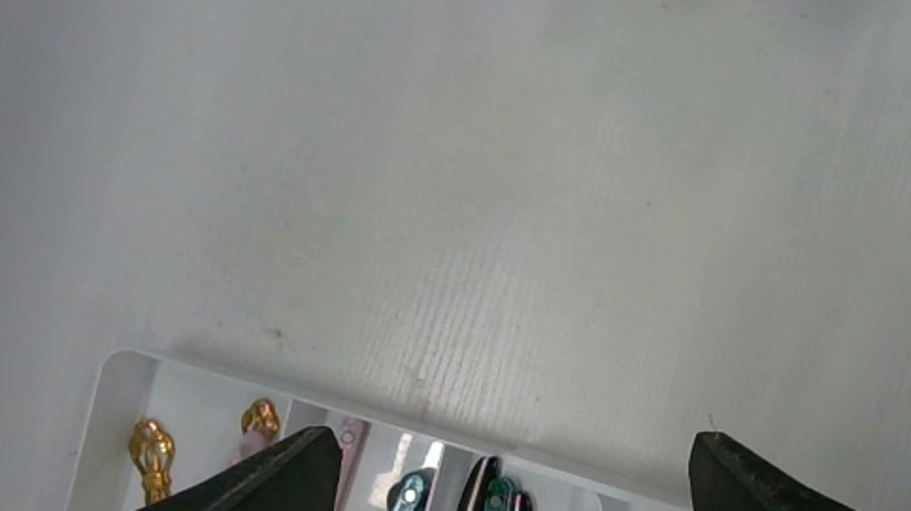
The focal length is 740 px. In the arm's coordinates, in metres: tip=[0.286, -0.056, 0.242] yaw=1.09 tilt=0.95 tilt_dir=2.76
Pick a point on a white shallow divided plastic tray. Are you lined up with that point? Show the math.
White shallow divided plastic tray: at (110, 395)
Spot straight below the gripper: (588, 425)
Error right in the picture ~ -0.254 m
Error up in the picture ~ 0.014 m
Picture right, in the arm's axes = (cos(yaw), sin(yaw)) = (cos(1.09), sin(1.09)) = (0.462, 0.887)
Picture up, in the arm's axes = (-sin(yaw), cos(yaw)) = (-0.887, 0.462)
Move = error right * picture right + error up * picture up = -0.254 * (0.462, 0.887) + 0.014 * (-0.887, 0.462) = (-0.130, -0.219) m
Target = tip + move = (0.286, -0.056) + (-0.130, -0.219) = (0.156, -0.275) m
Length of the move = sqrt((-0.130)**2 + (-0.219)**2) = 0.255 m
Lined up (within 0.02 m)? 0.255 >= 0.02, so no
